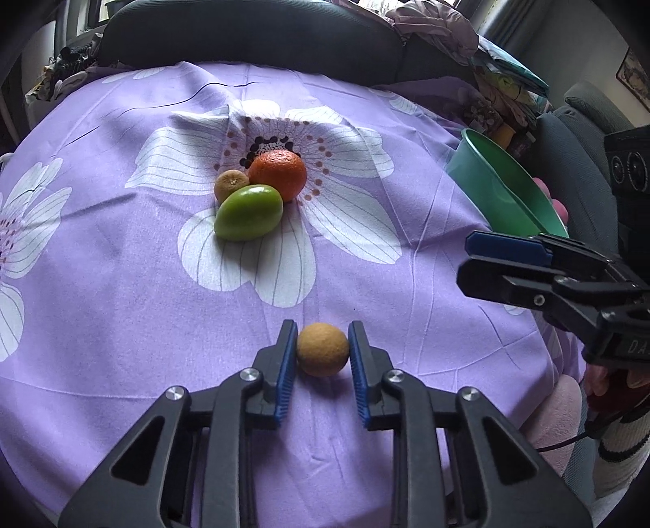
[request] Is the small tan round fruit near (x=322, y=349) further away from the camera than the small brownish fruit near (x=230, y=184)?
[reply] no
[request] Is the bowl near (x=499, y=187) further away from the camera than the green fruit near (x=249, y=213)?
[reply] yes
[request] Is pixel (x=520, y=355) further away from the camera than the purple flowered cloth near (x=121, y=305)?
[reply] yes
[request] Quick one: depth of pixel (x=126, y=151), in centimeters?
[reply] 14.4 centimeters
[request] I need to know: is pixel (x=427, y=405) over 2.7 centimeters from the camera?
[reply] yes
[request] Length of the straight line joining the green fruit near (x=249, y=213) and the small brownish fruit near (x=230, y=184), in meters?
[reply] 0.033 meters
